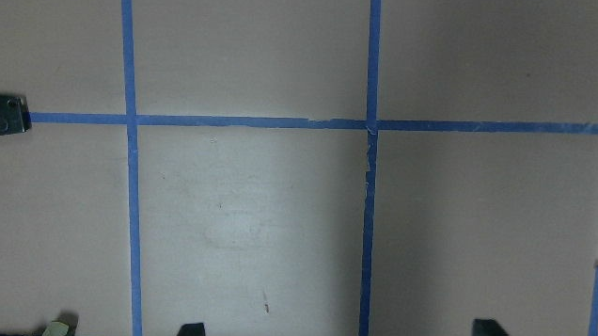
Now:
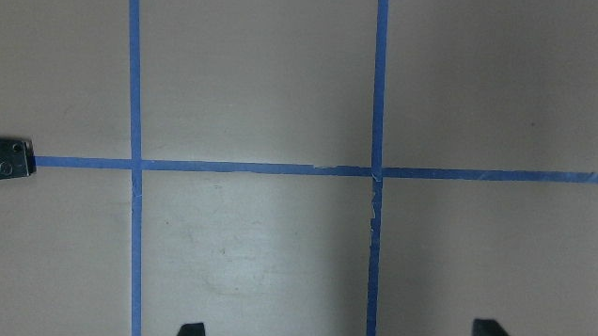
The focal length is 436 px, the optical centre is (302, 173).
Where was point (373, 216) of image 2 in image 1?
[368, 168]
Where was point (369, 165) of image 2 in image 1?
[364, 118]
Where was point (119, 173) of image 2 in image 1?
[115, 129]
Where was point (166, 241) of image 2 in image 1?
[163, 196]
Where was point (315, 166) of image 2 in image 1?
[310, 119]
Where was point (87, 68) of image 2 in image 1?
[79, 21]
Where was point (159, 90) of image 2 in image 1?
[152, 44]
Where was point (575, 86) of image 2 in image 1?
[572, 35]
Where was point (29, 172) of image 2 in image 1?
[25, 128]
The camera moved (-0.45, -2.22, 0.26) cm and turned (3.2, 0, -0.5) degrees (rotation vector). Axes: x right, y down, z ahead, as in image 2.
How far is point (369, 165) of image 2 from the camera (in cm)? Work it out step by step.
Same point in image 1: (364, 118)
Lens distortion: small
With the camera's turn undone = (364, 118) rotated by (-3.2, 0, 0.5) degrees = (364, 143)
Shift in y = 143 - 165 = -22 px
Pixels from centre = 143 - 173 = -30 px
Depth = (focal length * move down - pixels from centre * move ahead) / shift = (436 * (-2.22) - (-30) * 0.26) / (-22) = (-967.92 - (-7.8)) / (-22) = -960.12 / (-22) = 43.6 cm
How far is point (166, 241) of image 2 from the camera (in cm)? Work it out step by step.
Same point in image 1: (163, 196)
Lens distortion: small
With the camera's turn undone = (163, 196) rotated by (-3.2, 0, 0.5) degrees = (162, 219)
Shift in y = 219 - 241 = -22 px
Pixels from centre = 219 - 173 = 46 px
Depth = (focal length * move down - pixels from centre * move ahead) / shift = (436 * (-2.22) - 46 * 0.26) / (-22) = (-967.92 - 11.96) / (-22) = -979.88 / (-22) = 44.5 cm
